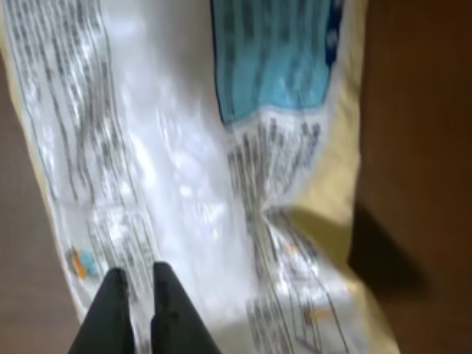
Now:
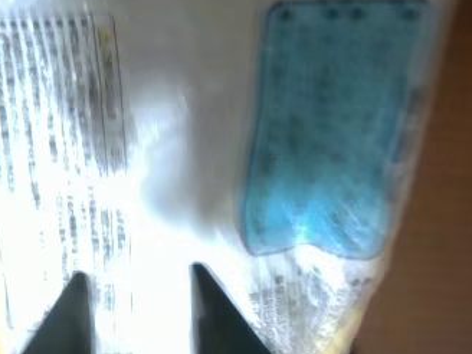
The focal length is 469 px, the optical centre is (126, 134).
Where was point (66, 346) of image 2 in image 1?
on the gripper
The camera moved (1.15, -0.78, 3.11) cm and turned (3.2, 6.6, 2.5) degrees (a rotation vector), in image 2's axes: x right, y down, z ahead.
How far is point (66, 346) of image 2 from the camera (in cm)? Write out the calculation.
Same point in image 1: it moves with the camera, so can't triangulate
Estimated depth ≈ 6.5 cm
